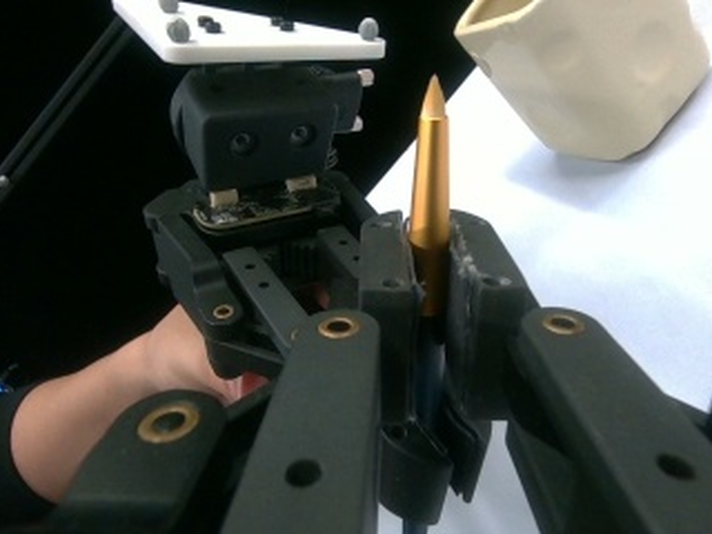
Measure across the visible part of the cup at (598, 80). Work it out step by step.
Actual size ≈ 10.8 cm
Edges: (492, 80), (701, 80)
Size in the image = 701 - 492 = 209 px
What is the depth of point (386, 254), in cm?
9.5
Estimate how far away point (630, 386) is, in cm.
6.2
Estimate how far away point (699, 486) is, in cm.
4.7
